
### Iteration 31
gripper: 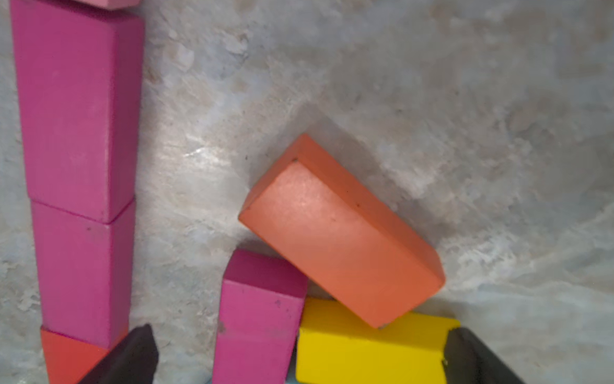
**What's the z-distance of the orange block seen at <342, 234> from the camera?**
Close to 107 mm.

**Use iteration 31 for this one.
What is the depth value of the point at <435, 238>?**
Close to 123 mm.

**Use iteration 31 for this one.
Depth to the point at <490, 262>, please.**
It's 126 mm away.


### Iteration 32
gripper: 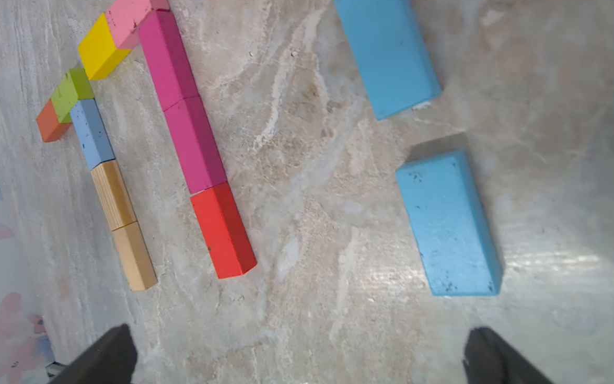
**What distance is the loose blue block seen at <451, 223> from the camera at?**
Roughly 155 mm.

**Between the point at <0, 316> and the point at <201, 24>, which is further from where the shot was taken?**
That's the point at <0, 316>.

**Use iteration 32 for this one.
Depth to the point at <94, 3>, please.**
The depth is 295 mm.

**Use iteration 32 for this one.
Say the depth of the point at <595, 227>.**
Roughly 137 mm from the viewpoint.

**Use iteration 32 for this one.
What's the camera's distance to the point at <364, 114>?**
Maybe 179 mm.

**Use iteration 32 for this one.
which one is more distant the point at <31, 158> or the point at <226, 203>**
The point at <31, 158> is farther.

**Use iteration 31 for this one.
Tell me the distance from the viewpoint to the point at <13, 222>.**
Roughly 142 mm from the viewpoint.

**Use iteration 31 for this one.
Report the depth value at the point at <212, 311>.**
154 mm, roughly.

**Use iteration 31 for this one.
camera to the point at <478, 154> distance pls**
106 mm from the camera.

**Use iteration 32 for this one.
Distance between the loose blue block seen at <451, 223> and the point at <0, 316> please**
The distance is about 789 mm.

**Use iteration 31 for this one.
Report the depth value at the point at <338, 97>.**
101 mm or so.

